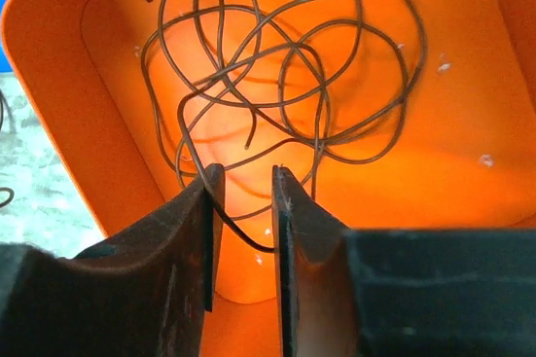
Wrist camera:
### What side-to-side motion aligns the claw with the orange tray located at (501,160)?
right 11.6 centimeters

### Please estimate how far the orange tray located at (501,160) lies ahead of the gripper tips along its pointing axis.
3.1 centimeters

